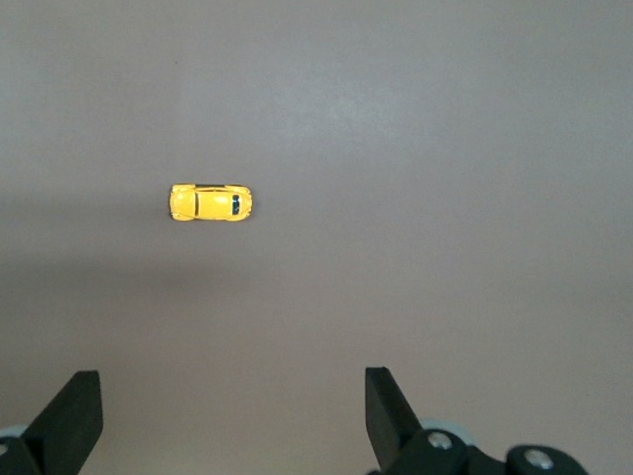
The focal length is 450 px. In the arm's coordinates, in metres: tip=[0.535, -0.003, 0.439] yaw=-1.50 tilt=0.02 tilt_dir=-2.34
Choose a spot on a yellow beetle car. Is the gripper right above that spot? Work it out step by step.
Yellow beetle car: at (193, 201)
Where the gripper would land: (248, 216)
Offset right in the image ~ -0.068 m
Offset up in the image ~ 0.022 m
Image right, in the arm's axes = (cos(yaw), sin(yaw)) = (cos(-1.50), sin(-1.50)) = (0.071, -0.997)
Image up, in the arm's axes = (-sin(yaw), cos(yaw)) = (0.997, 0.071)
Move = offset right * image right + offset up * image up = -0.068 * (0.071, -0.997) + 0.022 * (0.997, 0.071) = (0.017, 0.069) m
Goal = tip + move = (0.535, -0.003) + (0.017, 0.069) = (0.552, 0.066) m
Length of the move = sqrt(0.017**2 + 0.069**2) = 0.071 m
Lined up (within 0.02 m)? 0.071 >= 0.02, so no
